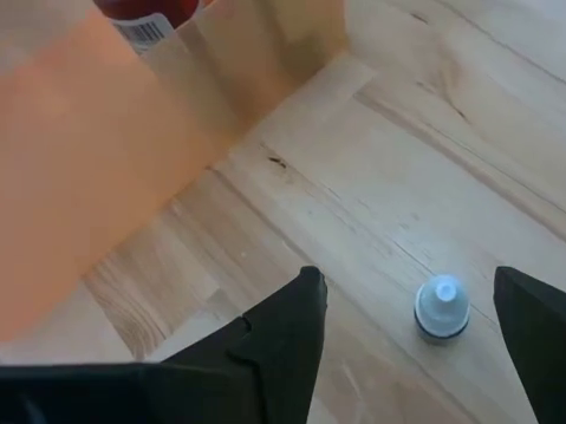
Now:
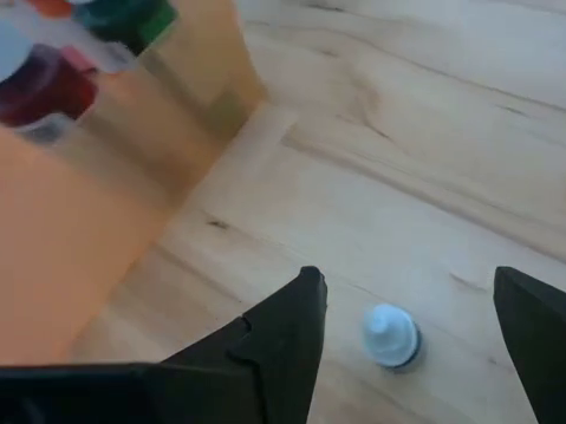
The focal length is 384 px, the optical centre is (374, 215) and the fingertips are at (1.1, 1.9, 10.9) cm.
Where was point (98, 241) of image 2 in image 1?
[165, 152]
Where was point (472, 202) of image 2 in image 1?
[536, 198]
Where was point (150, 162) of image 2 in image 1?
[228, 86]
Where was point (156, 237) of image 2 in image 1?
[215, 162]
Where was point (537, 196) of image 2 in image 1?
out of view
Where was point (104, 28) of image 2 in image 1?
out of view
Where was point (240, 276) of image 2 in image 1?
[293, 218]
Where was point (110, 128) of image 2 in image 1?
[202, 43]
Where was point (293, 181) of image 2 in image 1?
[360, 137]
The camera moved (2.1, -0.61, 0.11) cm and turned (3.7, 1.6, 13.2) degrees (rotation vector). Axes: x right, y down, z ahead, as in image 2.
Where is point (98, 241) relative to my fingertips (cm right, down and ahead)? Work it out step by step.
Same point in image 1: (165, 152)
Lens distortion: small
Corrected for the turn = (165, 152) rotated by (-3.7, -1.6, -13.2) degrees = (146, 227)
Shift in x = 146 − 98 = 48 px
Pixels from centre = 146 − 374 = -228 px
Depth = (focal length × move right − pixels from centre × move ahead) / shift = (384 × 2.1 − (-228) × 0.11) / 48 = (806.4 − (-25.08)) / 48 = 831.48 / 48 = 17.3 cm
Right of the camera ≈ -12.6 cm
Down from the camera ≈ 1.2 cm
From the fingertips = (right, down, depth) − fingertips = (-12.6, 1.2, 17.3) − (1.1, 1.9, 10.9) = (-13.7, -0.7, 6.4) cm
Would the fingertips close on that exact spot? no
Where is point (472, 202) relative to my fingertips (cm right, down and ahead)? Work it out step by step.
Same point in image 1: (536, 198)
Lens distortion: small
Corrected for the turn = (536, 198) rotated by (-3.7, -1.6, -13.2) degrees = (518, 188)
Shift in x = 518 − 472 = 46 px
Pixels from centre = 518 − 374 = 144 px
Depth = (focal length × move right − pixels from centre × move ahead) / shift = (384 × 2.1 − 144 × 0.11) / 46 = (806.4 − 15.84) / 46 = 790.56 / 46 = 17.2 cm
Right of the camera = (x − centre x) × depth / focal length = (472 − 374) × 17.2 / 384 = 4.4 cm
Down from the camera = (y − centre y) × depth / focal length = (202 − 215) × 17.2 / 384 = -0.6 cm
From the fingertips = (right, down, depth) − fingertips = (4.4, -0.6, 17.2) − (1.1, 1.9, 10.9) = (3.3, -2.5, 6.3) cm
Would the fingertips close on that exact spot? no
